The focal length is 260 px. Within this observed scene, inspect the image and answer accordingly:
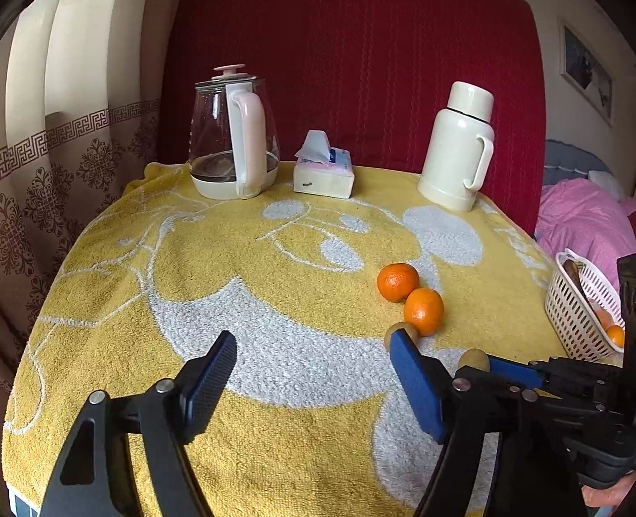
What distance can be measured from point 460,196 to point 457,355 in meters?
0.34

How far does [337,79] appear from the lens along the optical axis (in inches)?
29.76

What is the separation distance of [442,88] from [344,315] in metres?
1.02

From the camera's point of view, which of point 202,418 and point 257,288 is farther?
point 257,288

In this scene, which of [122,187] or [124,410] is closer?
[124,410]

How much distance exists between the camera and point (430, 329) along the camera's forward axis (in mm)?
193

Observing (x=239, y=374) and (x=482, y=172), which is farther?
(x=482, y=172)

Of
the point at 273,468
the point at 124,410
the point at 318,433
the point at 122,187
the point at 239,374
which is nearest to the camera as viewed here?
the point at 124,410

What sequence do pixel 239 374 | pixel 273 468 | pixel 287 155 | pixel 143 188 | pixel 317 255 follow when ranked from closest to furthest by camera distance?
pixel 273 468 < pixel 239 374 < pixel 317 255 < pixel 143 188 < pixel 287 155

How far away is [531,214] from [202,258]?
1391 millimetres

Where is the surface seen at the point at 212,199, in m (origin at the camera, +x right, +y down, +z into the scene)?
(-0.163, -0.093, 0.367)

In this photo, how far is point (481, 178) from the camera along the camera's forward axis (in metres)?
0.36

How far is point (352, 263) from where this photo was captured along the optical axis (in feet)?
0.91

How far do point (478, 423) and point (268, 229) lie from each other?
282 millimetres

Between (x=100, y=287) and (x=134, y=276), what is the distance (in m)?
0.05

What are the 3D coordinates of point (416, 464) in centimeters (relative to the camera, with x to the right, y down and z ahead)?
(6.6, 13.3, 11.8)

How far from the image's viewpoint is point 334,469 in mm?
116

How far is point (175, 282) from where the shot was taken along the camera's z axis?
221 mm

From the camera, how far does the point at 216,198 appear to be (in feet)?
1.21

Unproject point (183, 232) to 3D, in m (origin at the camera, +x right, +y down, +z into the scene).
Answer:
(-0.161, -0.032, 0.280)

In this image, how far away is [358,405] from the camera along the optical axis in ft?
0.51

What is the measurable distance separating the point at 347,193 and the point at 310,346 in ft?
0.90

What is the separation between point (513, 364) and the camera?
134mm
